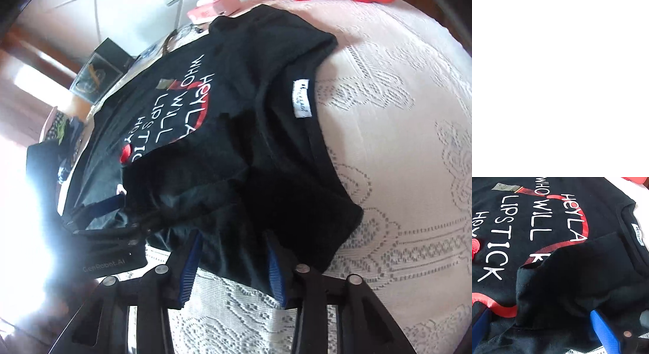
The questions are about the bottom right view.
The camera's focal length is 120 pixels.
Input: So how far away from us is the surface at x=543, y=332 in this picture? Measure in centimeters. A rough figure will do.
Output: I'd say 9 centimeters.
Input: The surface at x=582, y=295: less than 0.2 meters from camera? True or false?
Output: True.
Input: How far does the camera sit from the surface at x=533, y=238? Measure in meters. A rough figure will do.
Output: 0.12 meters, roughly.
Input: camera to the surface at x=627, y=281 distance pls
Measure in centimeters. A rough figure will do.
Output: About 13 centimeters.
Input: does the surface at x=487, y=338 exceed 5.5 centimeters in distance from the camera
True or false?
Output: True.
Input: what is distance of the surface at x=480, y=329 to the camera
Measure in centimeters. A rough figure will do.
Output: It's about 7 centimeters away.
